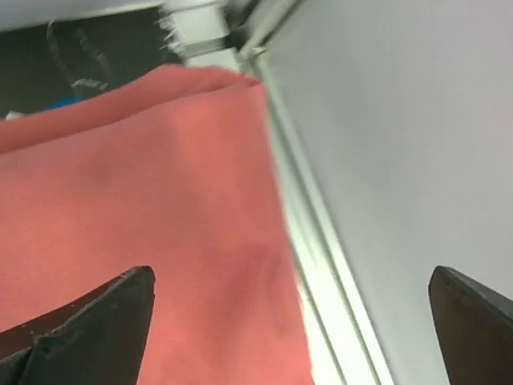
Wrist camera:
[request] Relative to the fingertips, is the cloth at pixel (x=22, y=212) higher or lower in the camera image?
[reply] In the camera image, the cloth at pixel (x=22, y=212) appears higher than the fingertips.
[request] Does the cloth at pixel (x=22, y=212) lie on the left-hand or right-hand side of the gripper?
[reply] Easy: left.
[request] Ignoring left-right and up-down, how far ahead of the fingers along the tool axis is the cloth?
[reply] Estimated 0.046 metres.
